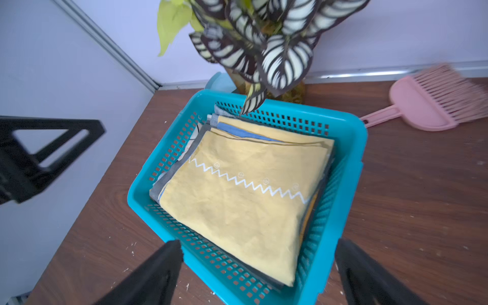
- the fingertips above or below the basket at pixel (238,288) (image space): above
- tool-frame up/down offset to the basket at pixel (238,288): 14cm down
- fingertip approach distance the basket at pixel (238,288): 5cm
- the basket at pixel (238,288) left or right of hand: left
